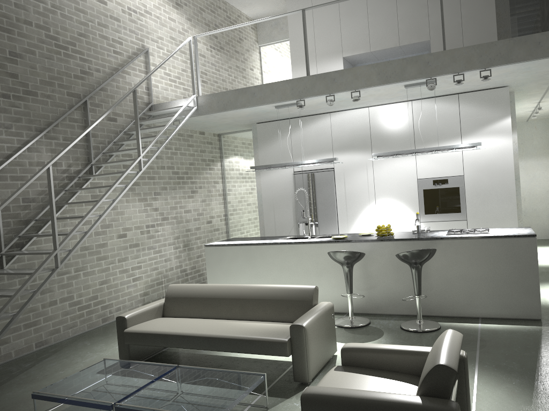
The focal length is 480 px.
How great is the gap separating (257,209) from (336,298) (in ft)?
12.0

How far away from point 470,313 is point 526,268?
0.82 metres

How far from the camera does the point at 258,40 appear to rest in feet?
39.0

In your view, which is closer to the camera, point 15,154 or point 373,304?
point 15,154

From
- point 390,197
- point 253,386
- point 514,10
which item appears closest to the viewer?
point 253,386

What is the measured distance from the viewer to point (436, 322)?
18.0ft

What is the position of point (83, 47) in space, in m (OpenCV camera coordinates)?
(-2.68, -2.22, 6.68)

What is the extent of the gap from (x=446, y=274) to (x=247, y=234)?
15.7 feet

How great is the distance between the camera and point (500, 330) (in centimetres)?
513

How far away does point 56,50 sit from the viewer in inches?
246

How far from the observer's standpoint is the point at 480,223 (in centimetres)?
731

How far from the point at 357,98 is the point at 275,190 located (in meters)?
2.76

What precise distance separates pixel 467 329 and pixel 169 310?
3.32 metres

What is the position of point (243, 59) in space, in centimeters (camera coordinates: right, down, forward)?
(-73, -341, 1109)

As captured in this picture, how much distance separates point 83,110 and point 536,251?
6017 millimetres

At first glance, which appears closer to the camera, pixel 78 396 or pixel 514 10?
pixel 78 396

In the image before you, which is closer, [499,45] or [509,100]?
[499,45]

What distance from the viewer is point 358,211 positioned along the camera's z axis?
809 centimetres

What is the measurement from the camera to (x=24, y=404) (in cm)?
413

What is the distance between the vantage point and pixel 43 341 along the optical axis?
580 cm

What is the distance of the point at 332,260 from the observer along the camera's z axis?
20.8 ft

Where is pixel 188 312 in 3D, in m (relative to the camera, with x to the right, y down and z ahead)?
(-0.94, 1.17, 5.21)

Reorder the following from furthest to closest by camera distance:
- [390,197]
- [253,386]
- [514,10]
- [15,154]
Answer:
[514,10] → [390,197] → [15,154] → [253,386]
